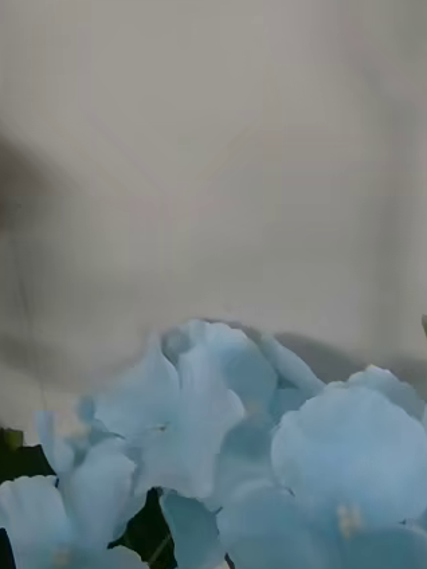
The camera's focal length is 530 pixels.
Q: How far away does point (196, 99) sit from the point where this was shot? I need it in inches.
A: Somewhere near 5.2 in.
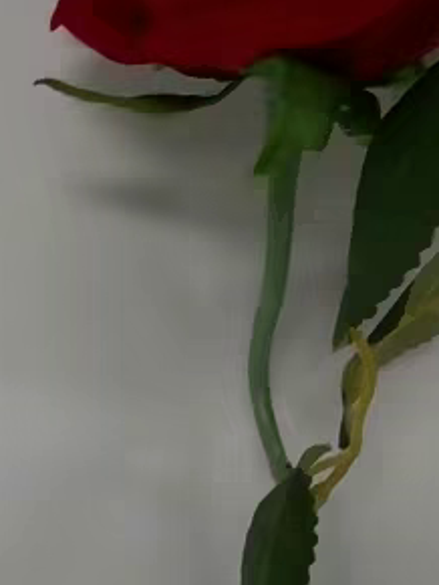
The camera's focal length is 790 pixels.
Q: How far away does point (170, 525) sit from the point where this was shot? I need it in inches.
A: Somewhere near 7.1 in.
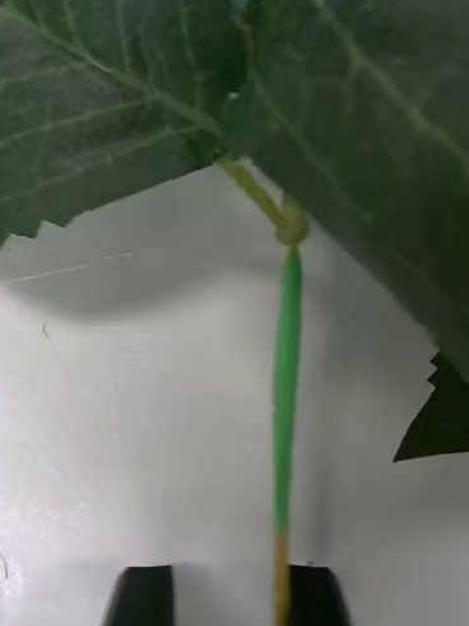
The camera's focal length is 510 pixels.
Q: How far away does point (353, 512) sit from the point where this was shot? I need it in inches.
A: Somewhere near 4.4 in.
